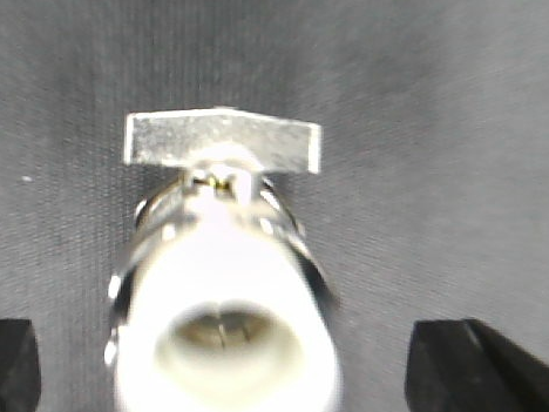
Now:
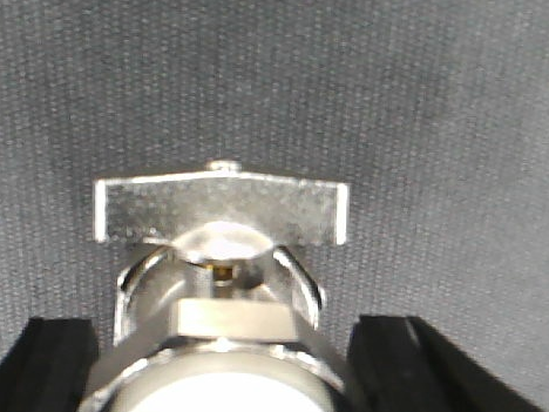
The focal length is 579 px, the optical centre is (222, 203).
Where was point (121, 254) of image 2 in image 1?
[132, 206]
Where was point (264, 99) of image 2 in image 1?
[251, 76]
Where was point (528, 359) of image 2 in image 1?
[479, 304]
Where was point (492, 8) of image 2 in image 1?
[429, 4]
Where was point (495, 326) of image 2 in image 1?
[449, 274]
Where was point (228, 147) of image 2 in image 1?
hidden
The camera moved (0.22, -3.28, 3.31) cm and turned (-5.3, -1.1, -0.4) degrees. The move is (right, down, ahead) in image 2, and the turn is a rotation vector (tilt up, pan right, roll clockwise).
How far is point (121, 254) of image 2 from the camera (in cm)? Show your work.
Match in image 1: (132, 206)
Lens distortion: small
Without the rotation = (132, 206) rotated by (5.3, 1.1, 0.4) degrees = (143, 152)
Disparity in y = 152 − 254 = -102 px
Pixels from centre = 152 − 203 = -51 px
Depth = (focal length × move down − pixels from centre × move ahead) ÷ disparity = (579 × (-3.28) − (-51) × 3.31) ÷ (-102) = (-1899.12 − (-168.81)) ÷ (-102) = -1730.31 ÷ (-102) = 17.0 cm
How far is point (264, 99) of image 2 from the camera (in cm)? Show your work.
Match in image 1: (251, 76)
Lens distortion: small
Without the rotation = (251, 76) rotated by (5.3, 1.1, 0.4) degrees = (264, 19)
Disparity in y = 19 − 99 = -80 px
Pixels from centre = 19 − 203 = -184 px
Depth = (focal length × move down − pixels from centre × move ahead) ÷ disparity = (579 × (-3.28) − (-184) × 3.31) ÷ (-80) = (-1899.12 − (-609.04)) ÷ (-80) = -1290.08 ÷ (-80) = 16.1 cm
